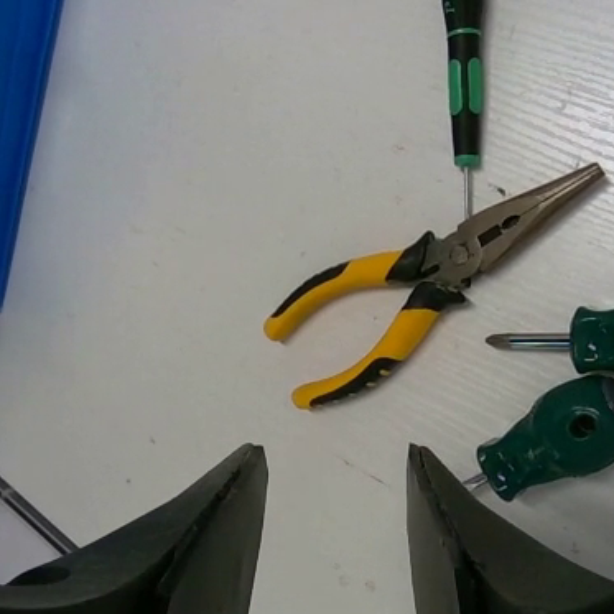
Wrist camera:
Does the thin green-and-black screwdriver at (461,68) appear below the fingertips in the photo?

No.

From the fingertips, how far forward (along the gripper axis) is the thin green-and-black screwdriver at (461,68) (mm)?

179 millimetres.

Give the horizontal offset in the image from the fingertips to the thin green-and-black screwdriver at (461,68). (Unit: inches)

Right: 2 inches.

